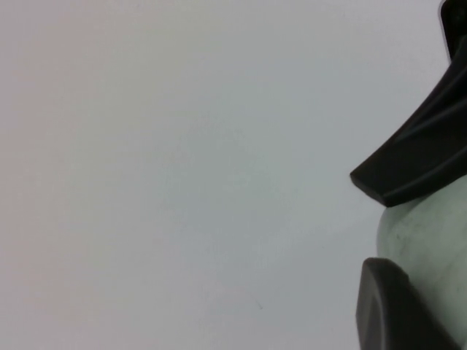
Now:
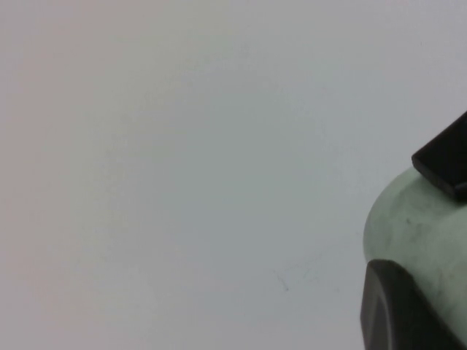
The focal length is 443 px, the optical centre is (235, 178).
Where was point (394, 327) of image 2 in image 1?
on the gripper
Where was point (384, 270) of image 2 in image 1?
on the gripper
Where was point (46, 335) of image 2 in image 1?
out of view
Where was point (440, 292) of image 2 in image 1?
on the gripper
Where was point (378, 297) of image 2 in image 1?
on the gripper
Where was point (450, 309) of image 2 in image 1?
on the gripper
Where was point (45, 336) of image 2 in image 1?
out of view
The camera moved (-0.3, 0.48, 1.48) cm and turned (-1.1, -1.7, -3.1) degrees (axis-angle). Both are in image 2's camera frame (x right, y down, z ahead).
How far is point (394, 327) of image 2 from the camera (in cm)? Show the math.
In image 1: it moves with the camera, so can't triangulate
Depth ≈ 8.3 cm
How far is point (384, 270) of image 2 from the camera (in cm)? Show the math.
In image 1: it moves with the camera, so can't triangulate
Depth ≈ 10.5 cm
